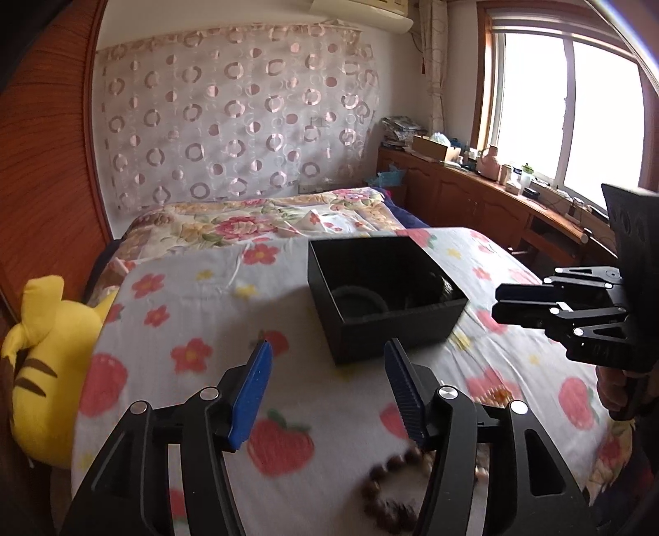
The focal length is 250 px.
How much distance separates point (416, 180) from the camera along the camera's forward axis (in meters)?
1.78

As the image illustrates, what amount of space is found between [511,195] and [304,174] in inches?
62.71

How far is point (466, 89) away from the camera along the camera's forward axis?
1.40 meters

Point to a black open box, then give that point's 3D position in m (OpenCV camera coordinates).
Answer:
[385,296], at (0.067, 0.019, 0.294)

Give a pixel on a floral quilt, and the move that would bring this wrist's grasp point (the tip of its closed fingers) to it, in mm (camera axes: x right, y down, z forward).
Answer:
(264,222), offset (-291, -295, 959)

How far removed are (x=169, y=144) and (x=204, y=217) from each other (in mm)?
979

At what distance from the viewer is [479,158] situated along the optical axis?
4.732ft

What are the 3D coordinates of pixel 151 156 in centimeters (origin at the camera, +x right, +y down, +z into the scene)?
(-134.3, -93.6, 140.0)

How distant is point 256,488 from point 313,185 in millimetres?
2183

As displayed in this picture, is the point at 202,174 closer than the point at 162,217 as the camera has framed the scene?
No

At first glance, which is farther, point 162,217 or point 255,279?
point 162,217

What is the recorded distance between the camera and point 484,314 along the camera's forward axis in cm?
27.7

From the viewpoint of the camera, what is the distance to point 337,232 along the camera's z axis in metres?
1.04

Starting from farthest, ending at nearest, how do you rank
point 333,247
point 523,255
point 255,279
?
point 523,255, point 255,279, point 333,247

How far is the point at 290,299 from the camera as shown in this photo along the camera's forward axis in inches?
11.15

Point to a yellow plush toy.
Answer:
(45, 367)

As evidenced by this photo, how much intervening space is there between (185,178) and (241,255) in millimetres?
1779

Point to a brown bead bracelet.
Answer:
(391, 491)

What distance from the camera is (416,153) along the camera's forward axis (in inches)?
68.03

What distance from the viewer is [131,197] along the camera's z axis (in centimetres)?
148.3

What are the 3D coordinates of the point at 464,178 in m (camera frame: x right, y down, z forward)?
(0.869, -0.658, 1.370)

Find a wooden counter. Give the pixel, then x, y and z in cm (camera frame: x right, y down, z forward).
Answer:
(494, 197), at (96.8, -48.4, 119.5)
